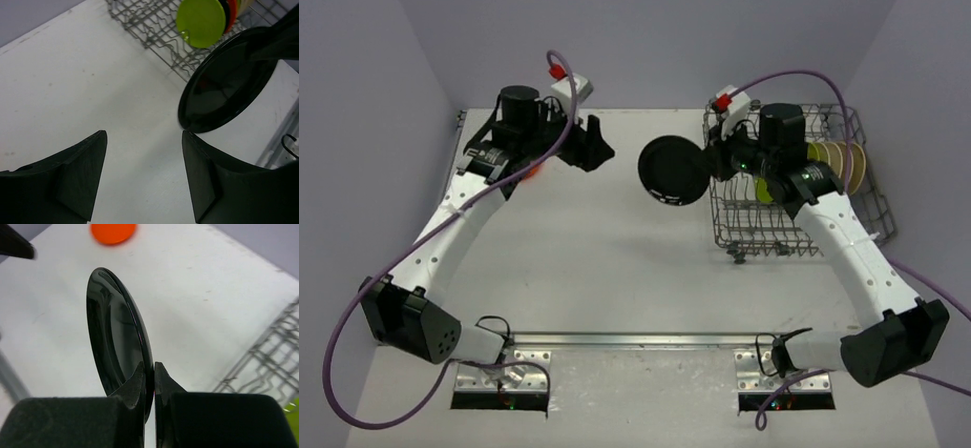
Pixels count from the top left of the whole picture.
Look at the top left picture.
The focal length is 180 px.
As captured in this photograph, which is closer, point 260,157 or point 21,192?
point 21,192

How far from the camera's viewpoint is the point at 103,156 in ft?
0.458

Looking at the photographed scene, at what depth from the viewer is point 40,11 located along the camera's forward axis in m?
0.469

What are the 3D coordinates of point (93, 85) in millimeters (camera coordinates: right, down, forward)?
(-148, -74, 475)

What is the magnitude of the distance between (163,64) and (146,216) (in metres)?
0.400

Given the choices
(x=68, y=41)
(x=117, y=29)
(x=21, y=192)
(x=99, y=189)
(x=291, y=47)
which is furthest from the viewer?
(x=117, y=29)

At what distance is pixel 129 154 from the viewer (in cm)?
44.4

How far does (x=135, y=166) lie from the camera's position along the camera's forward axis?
0.438m

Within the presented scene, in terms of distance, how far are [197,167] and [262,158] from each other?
508mm

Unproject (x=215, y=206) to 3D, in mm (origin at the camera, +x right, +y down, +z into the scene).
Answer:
(27, 39, 76)

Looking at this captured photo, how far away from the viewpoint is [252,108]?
0.552 metres

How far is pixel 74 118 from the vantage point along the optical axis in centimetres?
44.2

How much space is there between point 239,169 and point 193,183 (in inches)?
1.91

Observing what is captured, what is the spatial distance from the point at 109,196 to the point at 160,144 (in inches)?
6.63

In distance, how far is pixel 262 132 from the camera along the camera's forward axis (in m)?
0.534

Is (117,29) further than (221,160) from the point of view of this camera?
Yes

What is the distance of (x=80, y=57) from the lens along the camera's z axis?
49.0 centimetres

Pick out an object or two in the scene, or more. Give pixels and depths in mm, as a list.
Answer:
- black plate (224,88): 241 mm
- rack (149,28): 555 mm
- green plate (201,22): 511 mm
